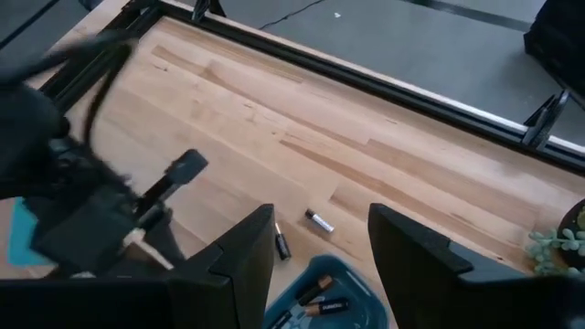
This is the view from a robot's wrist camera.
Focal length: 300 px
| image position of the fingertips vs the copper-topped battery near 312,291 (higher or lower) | higher |
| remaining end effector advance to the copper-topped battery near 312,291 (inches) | 7.0 |
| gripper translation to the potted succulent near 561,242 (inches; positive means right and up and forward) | 10.3, -5.0, 6.4 |
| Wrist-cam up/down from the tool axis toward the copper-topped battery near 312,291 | down |
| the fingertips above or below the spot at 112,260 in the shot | above |
